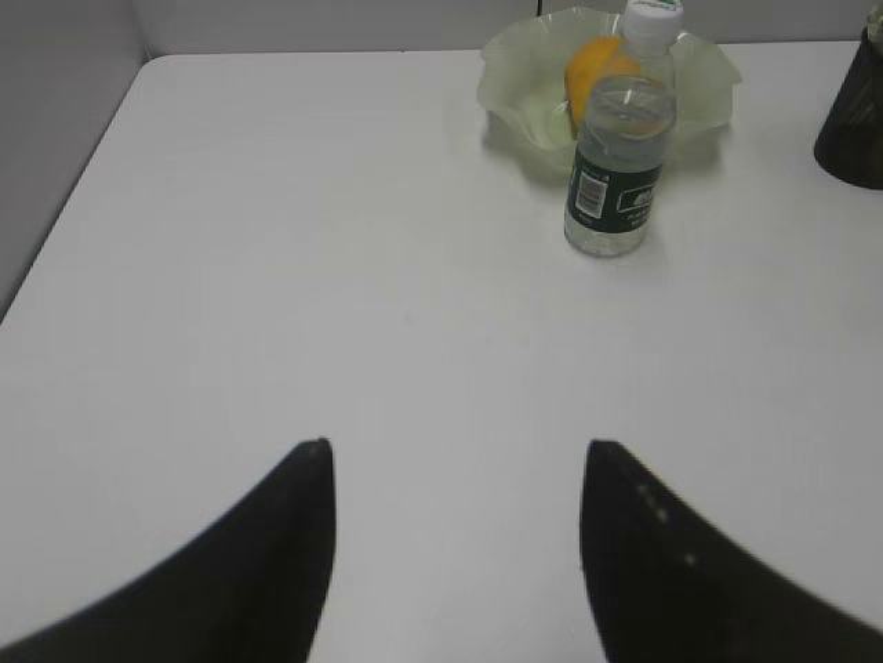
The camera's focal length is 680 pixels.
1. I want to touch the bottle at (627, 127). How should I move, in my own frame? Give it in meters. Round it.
right: 0.11 metres, up: 0.03 metres and forward: 0.32 metres
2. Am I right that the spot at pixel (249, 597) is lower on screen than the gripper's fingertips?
yes
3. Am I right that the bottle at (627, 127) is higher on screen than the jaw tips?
yes
